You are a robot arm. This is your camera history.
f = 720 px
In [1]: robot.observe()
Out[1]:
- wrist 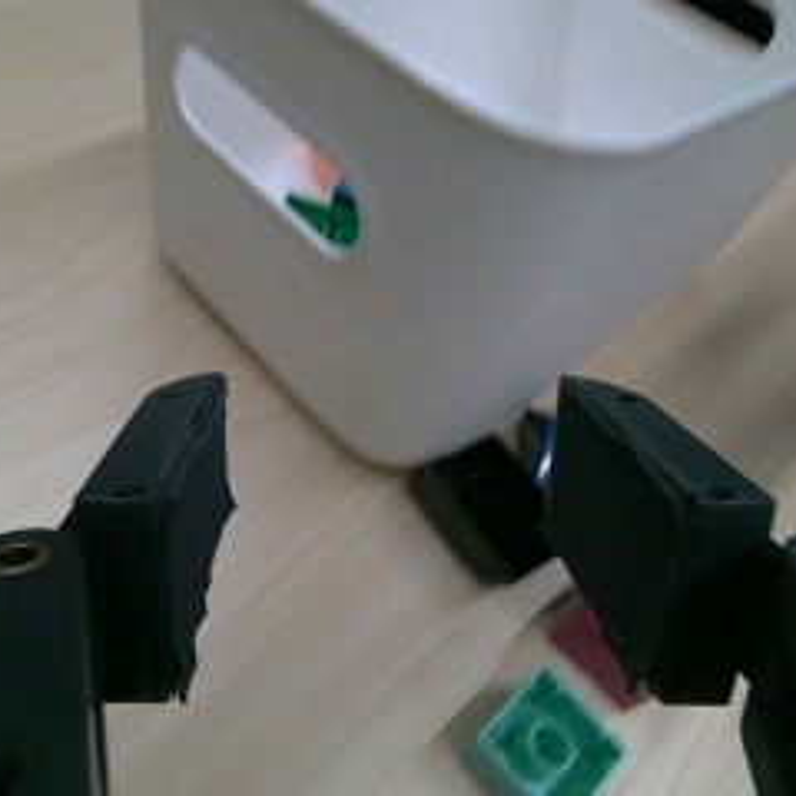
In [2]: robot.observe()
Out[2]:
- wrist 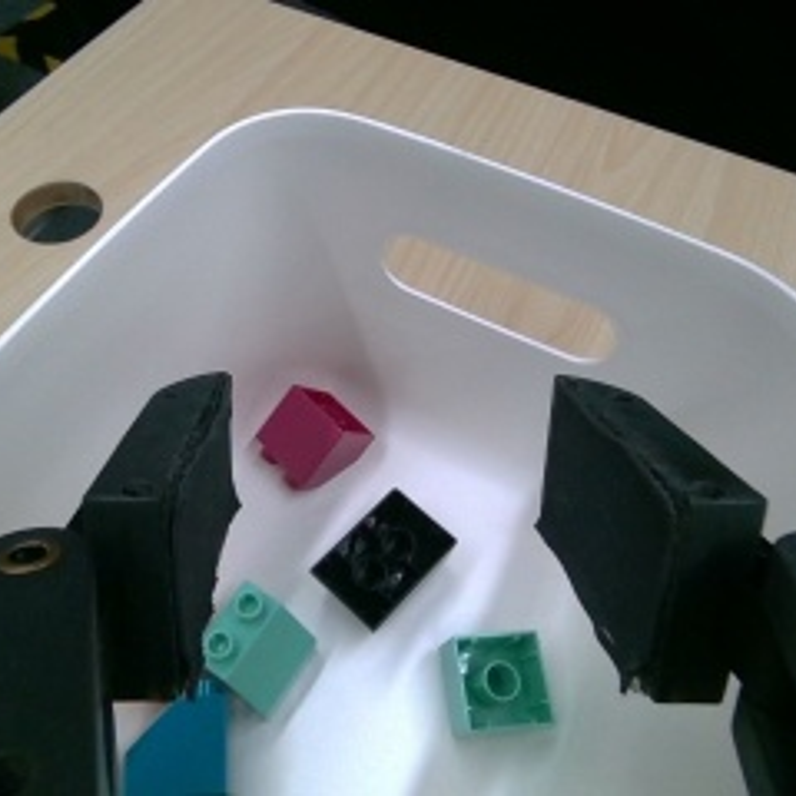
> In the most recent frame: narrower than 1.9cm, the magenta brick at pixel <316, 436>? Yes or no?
No
